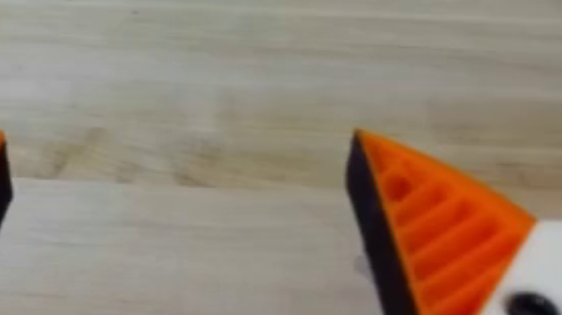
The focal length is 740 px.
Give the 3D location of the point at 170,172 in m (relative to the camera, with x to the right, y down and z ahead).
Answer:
(-0.062, 0.009, 0.408)

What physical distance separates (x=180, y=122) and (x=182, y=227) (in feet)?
0.277

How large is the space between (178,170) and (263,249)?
0.071 metres

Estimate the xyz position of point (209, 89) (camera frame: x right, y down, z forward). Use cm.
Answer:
(-4.6, -4.3, 46.6)

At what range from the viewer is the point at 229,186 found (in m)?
0.405

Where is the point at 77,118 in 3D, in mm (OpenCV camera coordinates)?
(-123, -24, 434)

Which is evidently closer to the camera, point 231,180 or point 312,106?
point 231,180

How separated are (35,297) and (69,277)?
19 mm

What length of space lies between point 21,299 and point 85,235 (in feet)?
0.158

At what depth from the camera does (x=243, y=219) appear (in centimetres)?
38.9

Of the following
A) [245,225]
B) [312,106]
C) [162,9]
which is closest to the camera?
[245,225]

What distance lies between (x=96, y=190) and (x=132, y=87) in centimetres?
9.4

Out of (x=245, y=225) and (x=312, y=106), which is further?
(x=312, y=106)

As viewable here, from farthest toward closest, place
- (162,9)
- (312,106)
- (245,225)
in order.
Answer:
1. (162,9)
2. (312,106)
3. (245,225)

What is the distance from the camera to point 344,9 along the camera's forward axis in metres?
0.555

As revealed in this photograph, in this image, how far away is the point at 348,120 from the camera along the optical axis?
1.501 feet

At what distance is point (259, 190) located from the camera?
1.330 ft

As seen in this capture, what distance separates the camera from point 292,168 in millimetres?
422

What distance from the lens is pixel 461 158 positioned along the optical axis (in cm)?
44.2

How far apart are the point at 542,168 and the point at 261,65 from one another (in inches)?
7.00

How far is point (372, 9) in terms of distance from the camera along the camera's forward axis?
0.558 metres

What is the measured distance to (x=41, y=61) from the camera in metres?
0.472

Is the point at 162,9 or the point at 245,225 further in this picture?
the point at 162,9
